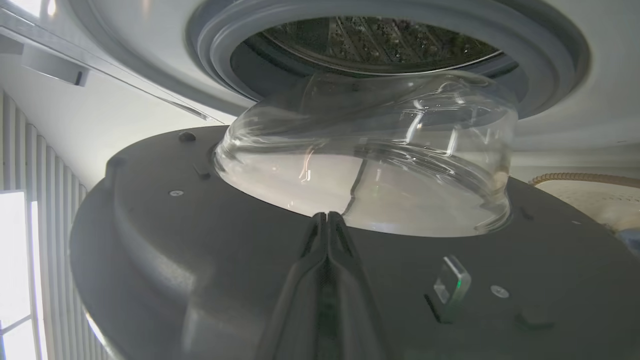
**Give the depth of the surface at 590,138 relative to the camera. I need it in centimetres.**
27.1 cm

